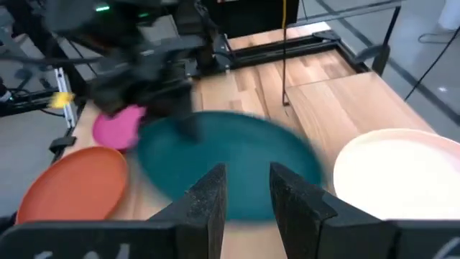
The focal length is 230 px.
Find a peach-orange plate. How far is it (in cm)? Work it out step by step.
Pixel: (75, 193)
Endpoints: (30, 186), (127, 182)
Size in pixels = sqrt((127 - 30)^2 + (186 - 182)^2) = 97 px
Actual size: about 19.3 cm
Distance from the camera = focal length * actual size / size in pixels = 230 * 19.3 / 97 = 45.8 cm
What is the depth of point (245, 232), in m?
0.35
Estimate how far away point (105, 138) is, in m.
0.53
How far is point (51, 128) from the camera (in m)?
0.61
